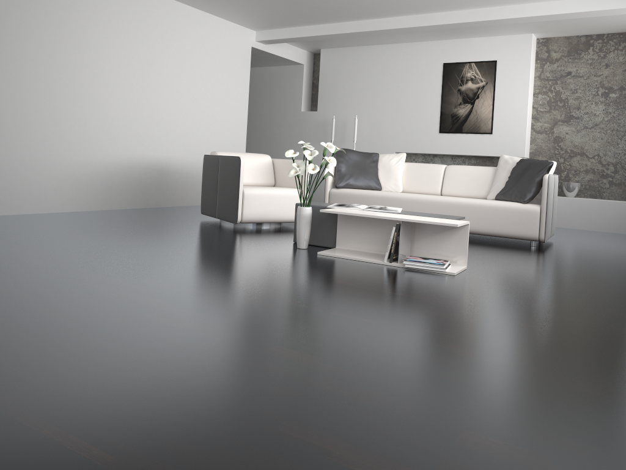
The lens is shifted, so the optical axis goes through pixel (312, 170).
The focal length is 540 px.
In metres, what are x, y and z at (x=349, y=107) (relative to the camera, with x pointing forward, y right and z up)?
(8.49, 0.58, 0.99)

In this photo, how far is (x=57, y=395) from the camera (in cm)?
140

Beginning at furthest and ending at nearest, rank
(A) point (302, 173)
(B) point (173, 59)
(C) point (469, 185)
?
(B) point (173, 59), (C) point (469, 185), (A) point (302, 173)

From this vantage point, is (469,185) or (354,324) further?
(469,185)

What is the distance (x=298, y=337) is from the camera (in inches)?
77.5

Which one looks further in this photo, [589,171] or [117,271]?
[589,171]

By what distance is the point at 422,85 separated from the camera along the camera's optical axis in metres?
7.86

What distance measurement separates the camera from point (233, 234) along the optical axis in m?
4.52

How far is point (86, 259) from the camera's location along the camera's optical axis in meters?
3.14

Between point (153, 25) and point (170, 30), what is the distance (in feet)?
0.83

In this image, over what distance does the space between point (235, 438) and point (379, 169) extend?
4.96 meters

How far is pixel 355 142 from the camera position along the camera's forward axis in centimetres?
807

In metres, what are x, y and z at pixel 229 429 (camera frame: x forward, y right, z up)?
(1.27, -0.20, -0.61)

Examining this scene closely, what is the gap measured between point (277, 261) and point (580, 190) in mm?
5131

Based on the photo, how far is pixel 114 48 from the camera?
5815 millimetres

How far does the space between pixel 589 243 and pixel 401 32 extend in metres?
3.32

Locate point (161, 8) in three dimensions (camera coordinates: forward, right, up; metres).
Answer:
(6.33, -1.78, 1.90)

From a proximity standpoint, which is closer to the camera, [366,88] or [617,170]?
[617,170]

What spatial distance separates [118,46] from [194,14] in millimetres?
1264

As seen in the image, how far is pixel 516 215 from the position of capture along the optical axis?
191 inches

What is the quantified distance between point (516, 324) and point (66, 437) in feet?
5.94

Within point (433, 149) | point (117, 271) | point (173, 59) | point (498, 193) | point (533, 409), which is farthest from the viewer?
point (433, 149)

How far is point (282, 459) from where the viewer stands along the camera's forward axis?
1.16m
